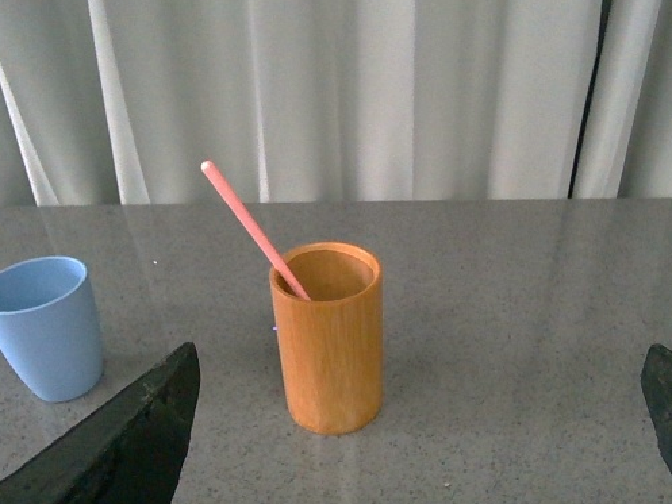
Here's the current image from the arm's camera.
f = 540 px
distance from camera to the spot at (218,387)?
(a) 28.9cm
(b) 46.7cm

b

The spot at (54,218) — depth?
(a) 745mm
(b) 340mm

a

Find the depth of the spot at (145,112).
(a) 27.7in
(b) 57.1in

a

